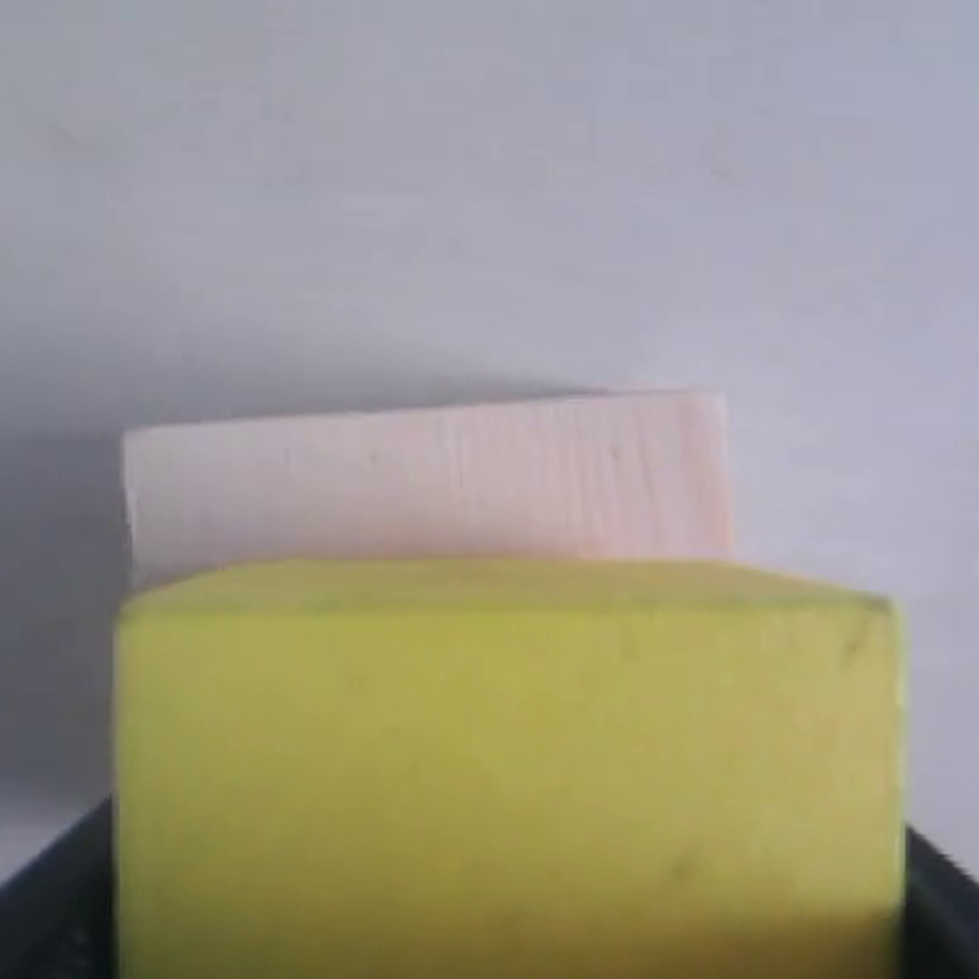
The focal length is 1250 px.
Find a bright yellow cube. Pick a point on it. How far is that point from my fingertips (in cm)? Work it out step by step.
Where the fingertips would meet: at (518, 887), depth ≈ 12.0 cm
Bright yellow cube: at (509, 858), depth ≈ 9.9 cm
Ahead = object depth − fingertip depth = 9.9 − 12.0 = -2.1 cm
Right of the fingertips ≈ -0.1 cm
Down from the fingertips ≈ -0.8 cm
Straight-line distance = √(ahead² + right² + down²) = √((-2.1)² + (-0.1)² + (-0.8)²) = 2.2 cm
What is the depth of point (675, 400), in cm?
16.4
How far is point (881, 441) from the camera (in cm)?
24.7
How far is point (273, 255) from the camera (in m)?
0.23
